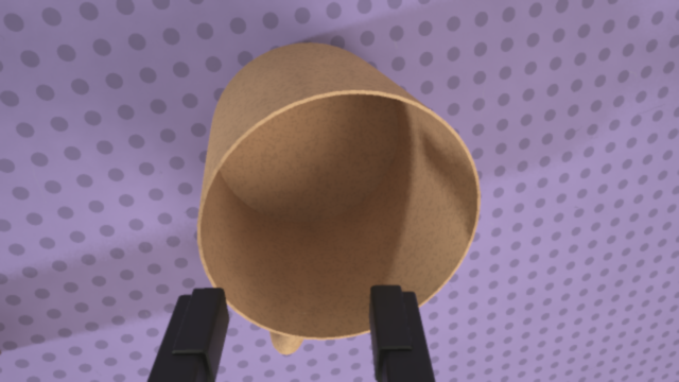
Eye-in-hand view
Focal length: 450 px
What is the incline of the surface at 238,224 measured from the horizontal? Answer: Roughly 89 degrees
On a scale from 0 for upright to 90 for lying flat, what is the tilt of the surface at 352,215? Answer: Roughly 1 degree
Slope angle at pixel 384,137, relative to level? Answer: Roughly 0 degrees
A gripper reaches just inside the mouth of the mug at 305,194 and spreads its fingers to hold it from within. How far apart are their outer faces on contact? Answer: Roughly 97 millimetres
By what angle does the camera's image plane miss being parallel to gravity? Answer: Roughly 60 degrees
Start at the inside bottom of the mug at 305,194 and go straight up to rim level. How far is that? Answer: Roughly 87 millimetres
